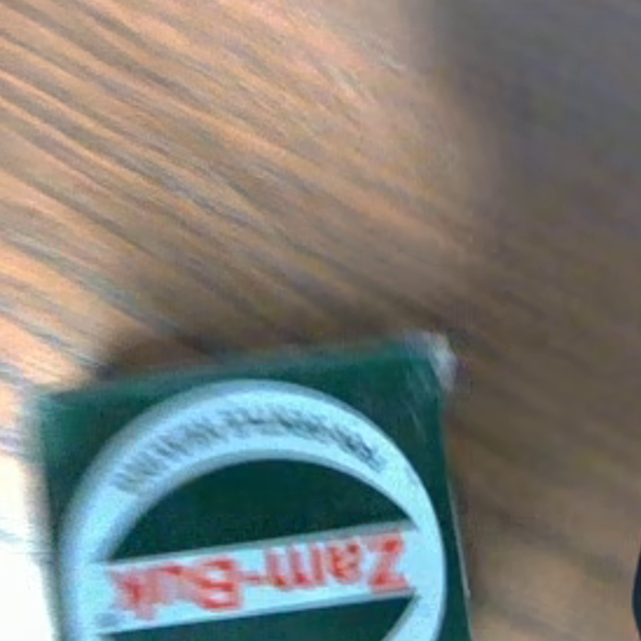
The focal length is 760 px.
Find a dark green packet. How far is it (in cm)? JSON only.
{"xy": [263, 593], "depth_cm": 10.9}
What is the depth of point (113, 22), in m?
0.144
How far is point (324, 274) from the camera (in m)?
0.141
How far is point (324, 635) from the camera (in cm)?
10.9
